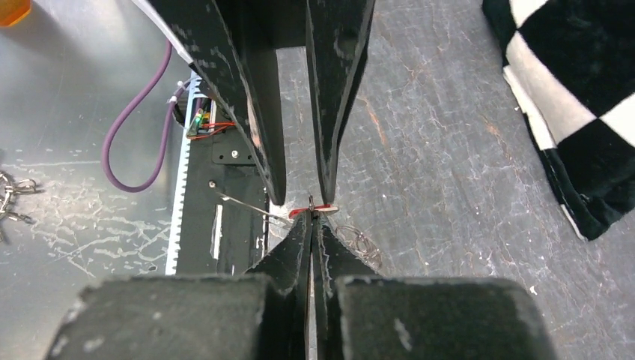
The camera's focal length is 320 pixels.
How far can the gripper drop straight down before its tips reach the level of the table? 29.0 centimetres
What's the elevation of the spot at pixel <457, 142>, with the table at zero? 0.0 centimetres
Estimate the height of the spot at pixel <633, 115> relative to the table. 11.1 centimetres
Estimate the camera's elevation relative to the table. 43.8 centimetres
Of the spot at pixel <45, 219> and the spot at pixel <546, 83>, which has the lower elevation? the spot at pixel <45, 219>
